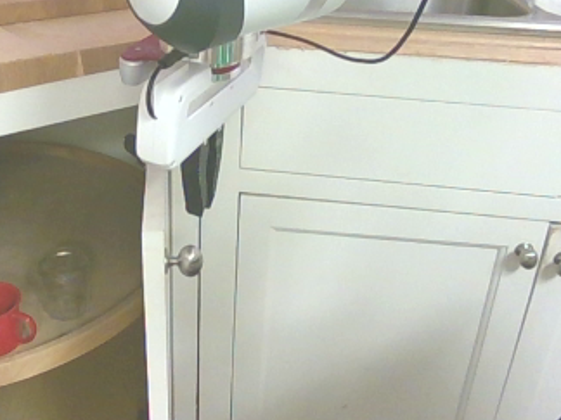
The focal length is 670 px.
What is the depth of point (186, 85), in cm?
55.2
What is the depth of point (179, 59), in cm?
55.6
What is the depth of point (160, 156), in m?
0.56
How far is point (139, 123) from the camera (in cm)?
55.5
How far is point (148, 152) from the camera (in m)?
0.56
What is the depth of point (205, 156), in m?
0.65
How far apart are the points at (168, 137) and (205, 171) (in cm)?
11.4
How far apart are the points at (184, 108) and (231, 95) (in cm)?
9.7
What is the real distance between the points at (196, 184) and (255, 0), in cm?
26.1
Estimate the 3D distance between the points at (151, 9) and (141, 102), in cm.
12.7
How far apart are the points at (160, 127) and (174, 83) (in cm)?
3.7
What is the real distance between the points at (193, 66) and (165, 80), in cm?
3.7
